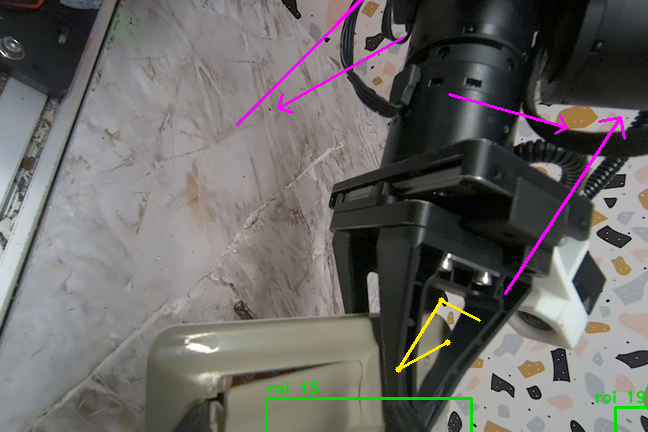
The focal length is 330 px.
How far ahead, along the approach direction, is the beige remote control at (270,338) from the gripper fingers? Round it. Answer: About 3 cm, forward only.
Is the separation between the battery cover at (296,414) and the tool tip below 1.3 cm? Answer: no
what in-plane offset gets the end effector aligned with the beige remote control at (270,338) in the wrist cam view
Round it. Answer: About 1 cm to the left and 0 cm up.
